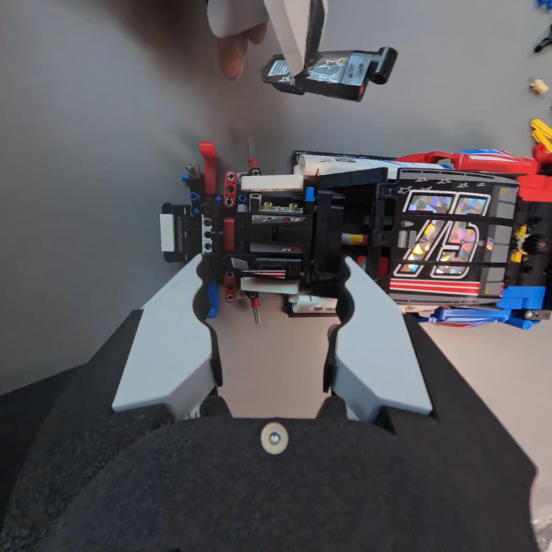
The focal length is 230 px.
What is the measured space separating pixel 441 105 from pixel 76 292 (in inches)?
12.52

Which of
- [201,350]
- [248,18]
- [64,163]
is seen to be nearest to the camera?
[201,350]

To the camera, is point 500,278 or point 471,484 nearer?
point 471,484

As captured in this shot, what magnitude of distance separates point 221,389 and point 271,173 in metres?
0.18

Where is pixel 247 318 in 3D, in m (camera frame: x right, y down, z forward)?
(-0.024, 0.036, 0.193)

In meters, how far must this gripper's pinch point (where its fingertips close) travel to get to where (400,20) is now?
0.20

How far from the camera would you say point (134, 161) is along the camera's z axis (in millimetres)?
167

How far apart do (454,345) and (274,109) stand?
0.838 ft

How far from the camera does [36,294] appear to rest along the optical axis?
0.17m

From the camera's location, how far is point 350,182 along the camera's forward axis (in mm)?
128

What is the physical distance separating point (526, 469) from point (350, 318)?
0.33 m

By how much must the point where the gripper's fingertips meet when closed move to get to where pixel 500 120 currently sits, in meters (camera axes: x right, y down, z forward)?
(0.183, -0.112, 0.036)

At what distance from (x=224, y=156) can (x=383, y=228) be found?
0.409ft

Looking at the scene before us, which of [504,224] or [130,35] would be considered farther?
[130,35]

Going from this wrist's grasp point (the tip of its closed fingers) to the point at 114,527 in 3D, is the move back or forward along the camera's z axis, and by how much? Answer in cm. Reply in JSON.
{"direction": "back", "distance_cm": 11.4}

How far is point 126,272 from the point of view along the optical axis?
0.582 ft

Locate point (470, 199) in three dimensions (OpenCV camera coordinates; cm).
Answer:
(10.5, -4.1, 12.5)

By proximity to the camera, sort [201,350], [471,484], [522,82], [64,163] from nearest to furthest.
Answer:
[471,484] < [201,350] < [64,163] < [522,82]

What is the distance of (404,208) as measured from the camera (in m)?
0.12

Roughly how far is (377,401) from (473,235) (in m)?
0.12

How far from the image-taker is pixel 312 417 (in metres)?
0.21

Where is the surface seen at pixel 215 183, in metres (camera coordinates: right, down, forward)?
(-0.044, -0.067, 0.167)

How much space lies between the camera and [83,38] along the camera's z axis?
15.3cm

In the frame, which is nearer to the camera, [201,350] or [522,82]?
[201,350]

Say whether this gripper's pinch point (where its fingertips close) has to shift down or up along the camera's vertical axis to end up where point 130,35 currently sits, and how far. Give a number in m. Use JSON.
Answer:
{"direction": "up", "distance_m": 0.147}

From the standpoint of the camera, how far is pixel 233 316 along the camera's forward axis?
19.1 cm

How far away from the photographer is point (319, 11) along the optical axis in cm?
9.2
